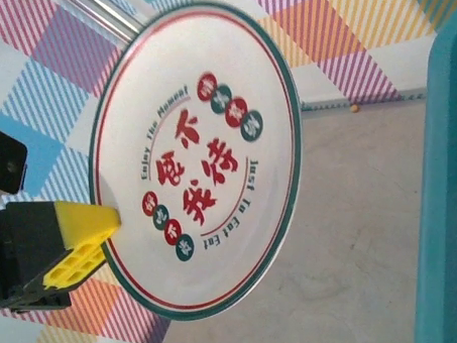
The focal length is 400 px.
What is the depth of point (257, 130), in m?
0.204
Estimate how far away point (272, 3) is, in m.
0.451
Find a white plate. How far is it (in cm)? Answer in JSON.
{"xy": [195, 154], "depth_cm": 23.8}
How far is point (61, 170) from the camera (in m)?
0.589
